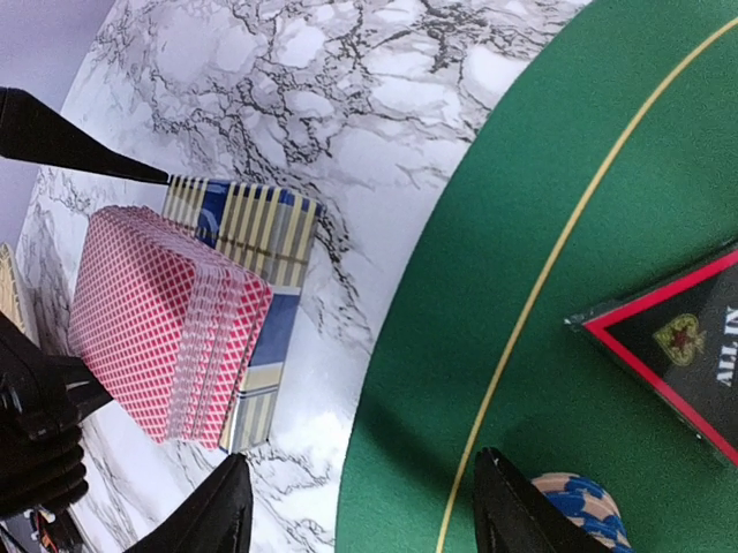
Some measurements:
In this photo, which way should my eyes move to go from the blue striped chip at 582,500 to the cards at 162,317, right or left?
left
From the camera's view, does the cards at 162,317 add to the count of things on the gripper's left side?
yes
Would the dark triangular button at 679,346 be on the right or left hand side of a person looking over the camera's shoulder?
right
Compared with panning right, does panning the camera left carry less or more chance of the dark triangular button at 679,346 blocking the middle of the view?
less
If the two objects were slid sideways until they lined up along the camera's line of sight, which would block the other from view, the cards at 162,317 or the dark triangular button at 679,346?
the dark triangular button
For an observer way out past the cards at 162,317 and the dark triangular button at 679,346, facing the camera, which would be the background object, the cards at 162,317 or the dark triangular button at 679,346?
the dark triangular button
